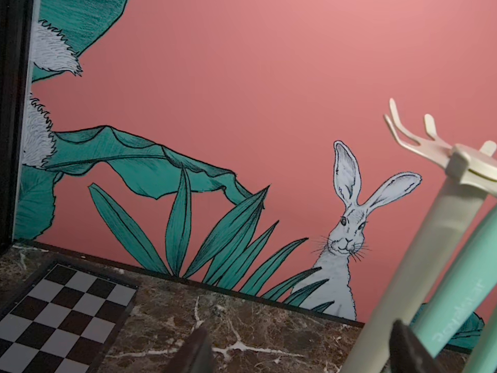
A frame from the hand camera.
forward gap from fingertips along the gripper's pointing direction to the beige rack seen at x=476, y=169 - 68 mm
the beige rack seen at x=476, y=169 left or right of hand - Right
